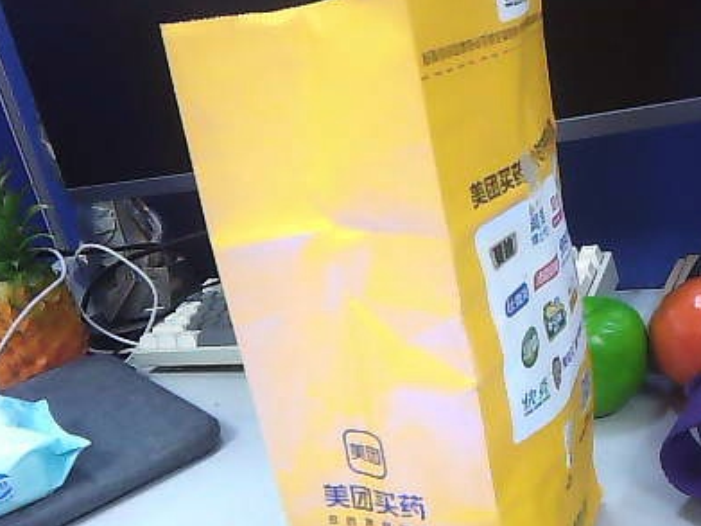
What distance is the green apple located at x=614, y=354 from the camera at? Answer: approx. 50.3 centimeters
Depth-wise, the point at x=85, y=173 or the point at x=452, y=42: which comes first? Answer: the point at x=452, y=42
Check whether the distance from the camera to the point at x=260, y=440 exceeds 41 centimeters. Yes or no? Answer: yes
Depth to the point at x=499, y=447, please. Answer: approx. 28.5 centimeters
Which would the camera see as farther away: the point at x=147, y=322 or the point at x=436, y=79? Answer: the point at x=147, y=322
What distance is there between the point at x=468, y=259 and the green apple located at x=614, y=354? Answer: approx. 27.6 centimeters
